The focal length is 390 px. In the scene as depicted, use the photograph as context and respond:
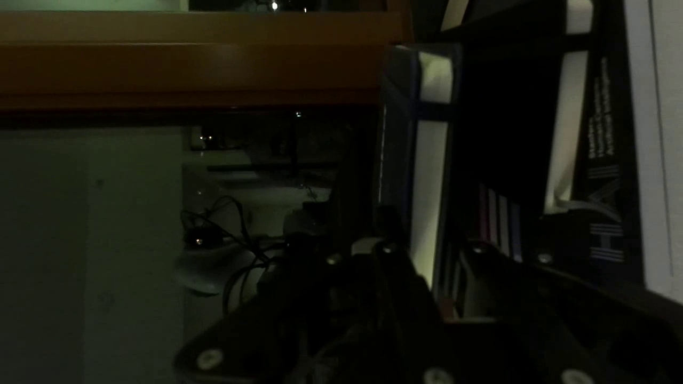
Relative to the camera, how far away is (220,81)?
1.188 ft

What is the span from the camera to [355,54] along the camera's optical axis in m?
0.322

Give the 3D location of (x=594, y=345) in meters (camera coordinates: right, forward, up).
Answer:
(0.068, 0.106, -0.041)

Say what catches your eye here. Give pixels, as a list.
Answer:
- dark band (435, 110)

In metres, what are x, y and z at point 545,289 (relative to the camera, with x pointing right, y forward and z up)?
(0.059, 0.115, -0.028)

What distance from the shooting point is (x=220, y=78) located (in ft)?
1.174

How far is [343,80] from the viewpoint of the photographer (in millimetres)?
365

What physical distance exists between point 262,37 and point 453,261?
0.811ft

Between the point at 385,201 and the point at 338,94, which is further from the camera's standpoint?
the point at 338,94

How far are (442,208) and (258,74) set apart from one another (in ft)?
0.841

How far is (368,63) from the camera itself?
33.7 cm

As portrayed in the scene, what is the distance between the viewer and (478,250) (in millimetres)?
127

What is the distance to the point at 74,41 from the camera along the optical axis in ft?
0.998

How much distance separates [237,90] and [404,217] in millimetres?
284

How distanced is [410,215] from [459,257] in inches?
1.25

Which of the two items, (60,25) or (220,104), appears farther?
(220,104)

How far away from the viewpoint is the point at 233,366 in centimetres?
8.1

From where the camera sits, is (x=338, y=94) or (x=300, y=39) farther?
(x=338, y=94)
